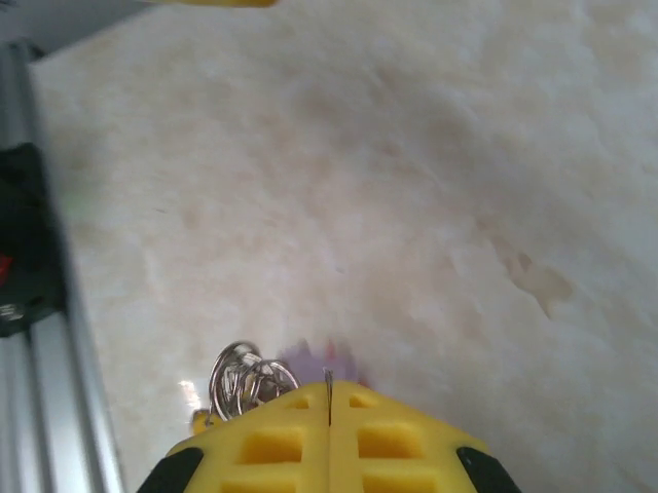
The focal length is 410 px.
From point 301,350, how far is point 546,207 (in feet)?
0.625

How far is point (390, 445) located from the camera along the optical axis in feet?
0.236

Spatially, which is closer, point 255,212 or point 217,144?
point 255,212

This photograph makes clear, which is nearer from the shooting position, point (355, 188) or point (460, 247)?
point (460, 247)

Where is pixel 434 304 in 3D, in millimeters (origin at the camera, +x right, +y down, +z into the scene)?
(66, 34, 255)

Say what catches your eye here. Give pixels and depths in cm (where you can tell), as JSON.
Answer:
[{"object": "rail", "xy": [51, 390], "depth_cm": 27.0}, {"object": "yellow tag", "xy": [200, 419]}]

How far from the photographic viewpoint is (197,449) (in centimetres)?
6.4

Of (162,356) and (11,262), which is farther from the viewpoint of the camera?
(11,262)

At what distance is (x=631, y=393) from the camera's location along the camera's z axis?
21.4 cm

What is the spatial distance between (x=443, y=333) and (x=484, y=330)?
0.024 m

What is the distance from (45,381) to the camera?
27.4cm

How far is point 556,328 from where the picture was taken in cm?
23.6

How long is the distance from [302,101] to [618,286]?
0.282 m

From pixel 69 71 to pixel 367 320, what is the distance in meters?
0.450

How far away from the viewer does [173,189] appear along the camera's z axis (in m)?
0.339

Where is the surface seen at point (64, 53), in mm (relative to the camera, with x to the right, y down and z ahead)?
(-314, -234, 474)

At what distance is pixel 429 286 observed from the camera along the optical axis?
0.858ft

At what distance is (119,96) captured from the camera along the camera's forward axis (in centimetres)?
41.5
